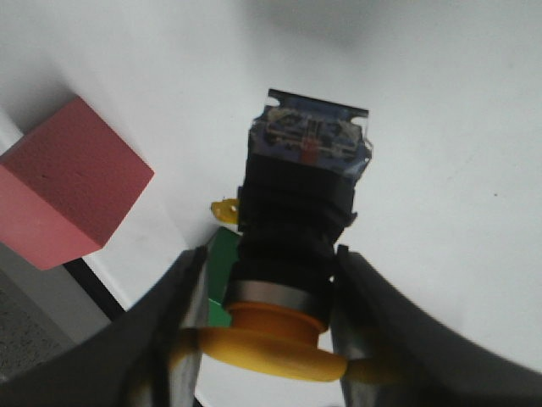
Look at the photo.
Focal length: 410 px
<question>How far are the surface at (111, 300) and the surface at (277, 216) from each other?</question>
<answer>31.6 cm</answer>
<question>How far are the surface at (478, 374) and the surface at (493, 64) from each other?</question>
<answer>13.5 cm</answer>
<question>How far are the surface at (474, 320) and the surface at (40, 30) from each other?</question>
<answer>29.7 cm</answer>
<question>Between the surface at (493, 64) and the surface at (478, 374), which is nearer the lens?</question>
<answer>the surface at (478, 374)</answer>
